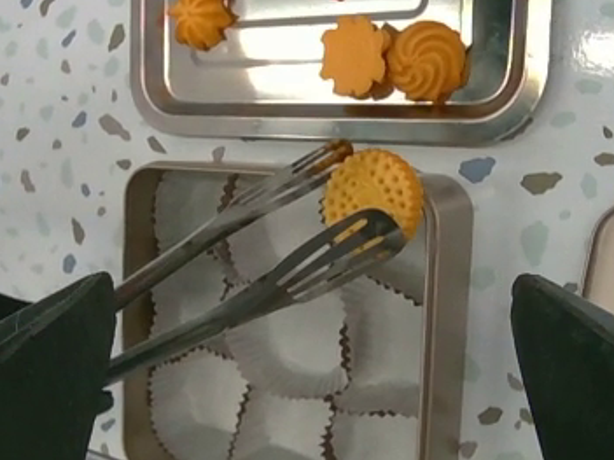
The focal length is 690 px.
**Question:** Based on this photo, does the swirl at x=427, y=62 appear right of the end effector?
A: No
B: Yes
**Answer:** B

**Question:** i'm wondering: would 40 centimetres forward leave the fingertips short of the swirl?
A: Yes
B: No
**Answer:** B

